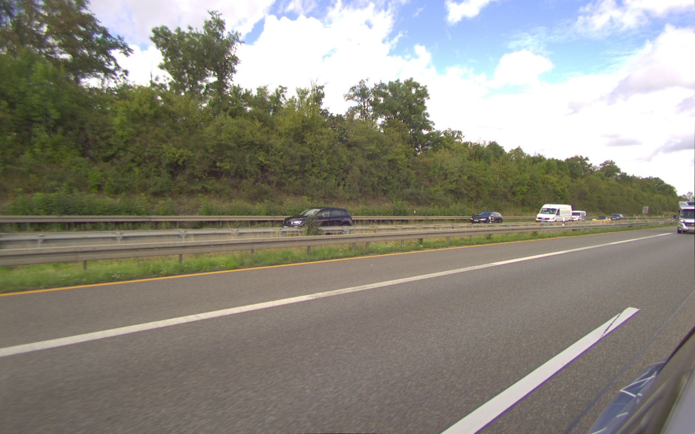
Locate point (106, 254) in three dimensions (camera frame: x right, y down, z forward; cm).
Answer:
(-519, 87, 787)

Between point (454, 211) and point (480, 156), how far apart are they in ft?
91.5

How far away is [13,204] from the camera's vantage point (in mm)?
17461

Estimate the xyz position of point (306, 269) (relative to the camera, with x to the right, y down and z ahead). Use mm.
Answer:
(-938, 1414, 9248)

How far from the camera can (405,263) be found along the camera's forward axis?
10399 millimetres

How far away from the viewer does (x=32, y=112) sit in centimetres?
2052

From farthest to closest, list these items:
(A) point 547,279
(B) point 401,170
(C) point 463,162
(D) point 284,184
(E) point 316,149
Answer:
1. (C) point 463,162
2. (B) point 401,170
3. (E) point 316,149
4. (D) point 284,184
5. (A) point 547,279

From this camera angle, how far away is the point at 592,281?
7.95 metres

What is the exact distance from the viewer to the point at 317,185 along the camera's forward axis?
3182 centimetres

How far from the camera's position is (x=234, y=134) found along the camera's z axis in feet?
90.9

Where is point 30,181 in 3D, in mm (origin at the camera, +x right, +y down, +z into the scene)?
(-16633, -1591, 19120)

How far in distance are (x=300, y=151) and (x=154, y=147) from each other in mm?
11888

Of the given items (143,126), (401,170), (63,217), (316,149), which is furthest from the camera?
(401,170)

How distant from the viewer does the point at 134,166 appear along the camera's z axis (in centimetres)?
2349

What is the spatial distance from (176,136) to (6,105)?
9.11 meters

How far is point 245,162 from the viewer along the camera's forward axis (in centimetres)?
2814

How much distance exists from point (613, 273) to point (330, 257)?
7700 millimetres

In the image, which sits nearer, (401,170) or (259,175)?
(259,175)

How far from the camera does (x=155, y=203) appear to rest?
22.5m

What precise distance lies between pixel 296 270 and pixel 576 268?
750 cm

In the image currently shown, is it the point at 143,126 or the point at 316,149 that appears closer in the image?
the point at 143,126

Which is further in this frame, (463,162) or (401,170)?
(463,162)

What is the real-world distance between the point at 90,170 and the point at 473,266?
21.7 m
